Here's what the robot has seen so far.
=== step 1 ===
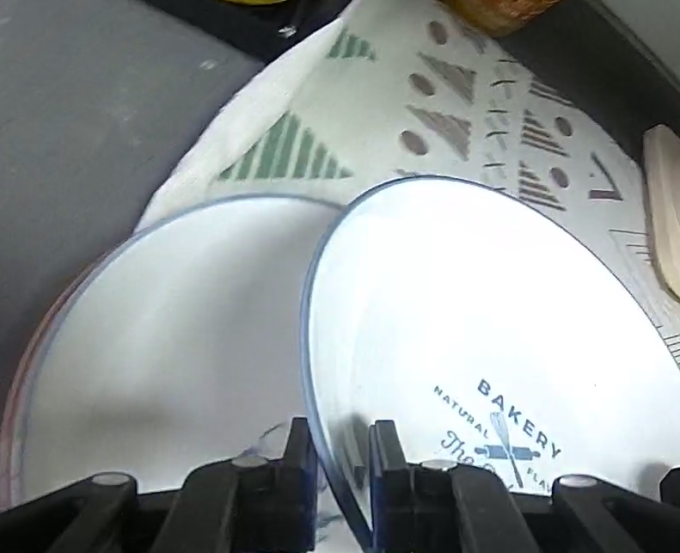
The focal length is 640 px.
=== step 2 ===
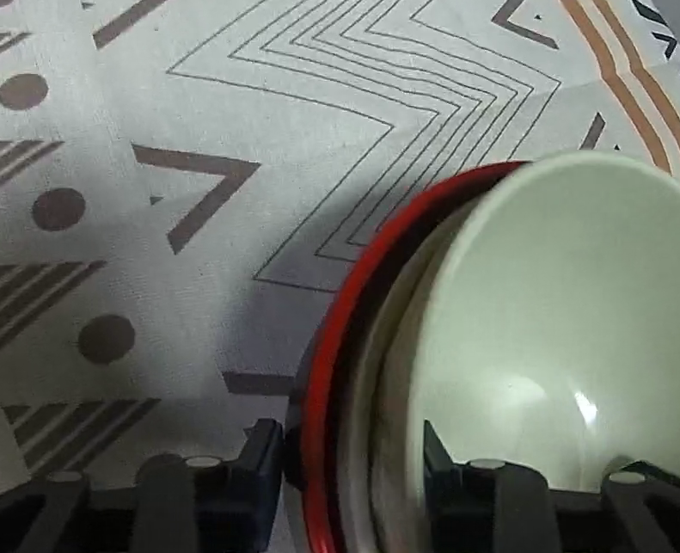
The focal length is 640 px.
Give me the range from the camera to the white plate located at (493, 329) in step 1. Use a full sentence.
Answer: The camera sees the white plate located at (493, 329) in step 1 at a depth of 7.8 inches.
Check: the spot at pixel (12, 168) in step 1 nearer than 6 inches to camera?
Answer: No.
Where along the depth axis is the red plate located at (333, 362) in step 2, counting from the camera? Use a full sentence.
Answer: The photo places the red plate located at (333, 362) in step 2 at a depth of 5.3 inches.
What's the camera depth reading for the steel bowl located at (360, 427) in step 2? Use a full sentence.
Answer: The steel bowl located at (360, 427) in step 2 lies at roughly 5.0 inches from the camera.
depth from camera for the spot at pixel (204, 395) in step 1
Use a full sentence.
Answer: The spot at pixel (204, 395) in step 1 has a depth from the camera of 8.3 inches.
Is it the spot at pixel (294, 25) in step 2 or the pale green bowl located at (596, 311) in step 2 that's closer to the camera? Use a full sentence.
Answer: Checking the spot at pixel (294, 25) in step 2 against the pale green bowl located at (596, 311) in step 2, the one with less depth is the pale green bowl located at (596, 311) in step 2.
